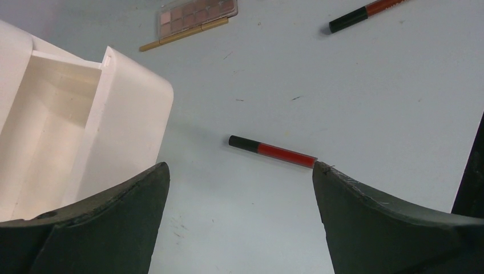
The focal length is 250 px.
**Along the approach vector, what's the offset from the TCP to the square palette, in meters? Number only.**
0.294

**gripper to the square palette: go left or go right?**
left

